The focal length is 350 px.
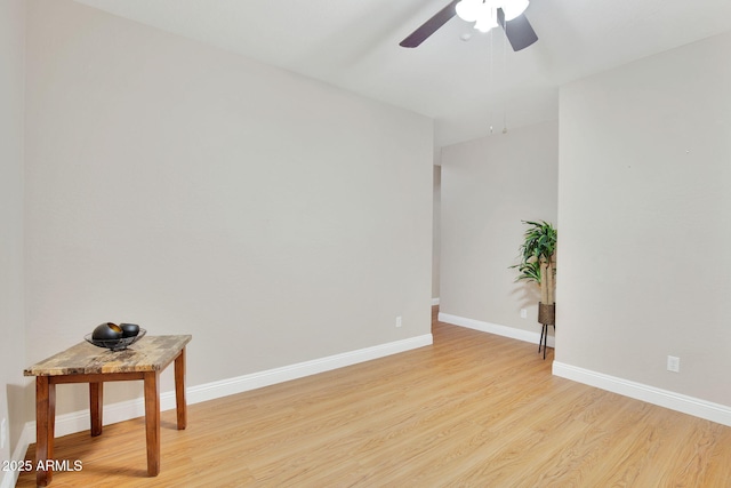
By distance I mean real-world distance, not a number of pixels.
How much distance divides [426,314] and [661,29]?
3291mm

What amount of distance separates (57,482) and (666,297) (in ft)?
13.7

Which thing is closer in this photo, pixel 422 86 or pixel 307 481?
pixel 307 481

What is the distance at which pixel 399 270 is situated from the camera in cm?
401

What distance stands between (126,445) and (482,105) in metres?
4.28

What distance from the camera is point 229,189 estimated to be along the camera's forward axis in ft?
9.24

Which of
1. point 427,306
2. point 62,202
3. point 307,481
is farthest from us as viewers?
point 427,306

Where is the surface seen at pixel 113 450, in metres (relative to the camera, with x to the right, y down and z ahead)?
(-1.50, 1.23, 2.06)

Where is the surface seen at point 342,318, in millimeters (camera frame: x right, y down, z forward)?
(-240, 760, 3535)

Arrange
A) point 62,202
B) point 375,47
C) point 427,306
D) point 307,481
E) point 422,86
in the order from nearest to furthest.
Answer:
1. point 307,481
2. point 62,202
3. point 375,47
4. point 422,86
5. point 427,306

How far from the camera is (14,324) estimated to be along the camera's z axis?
1.85 metres

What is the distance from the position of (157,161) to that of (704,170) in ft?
13.2

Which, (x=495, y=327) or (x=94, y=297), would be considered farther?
(x=495, y=327)

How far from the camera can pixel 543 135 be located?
4383 mm

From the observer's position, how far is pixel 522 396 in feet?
9.43

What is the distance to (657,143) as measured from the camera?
9.14 ft

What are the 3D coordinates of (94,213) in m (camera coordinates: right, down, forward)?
(-1.81, -0.21, 2.30)

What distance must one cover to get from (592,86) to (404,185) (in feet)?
6.51

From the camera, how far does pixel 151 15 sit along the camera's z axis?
2.35 m

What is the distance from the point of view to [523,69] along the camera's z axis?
3023 mm

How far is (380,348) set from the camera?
3822 mm

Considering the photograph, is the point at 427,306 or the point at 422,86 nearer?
the point at 422,86

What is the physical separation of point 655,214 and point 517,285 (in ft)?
6.48
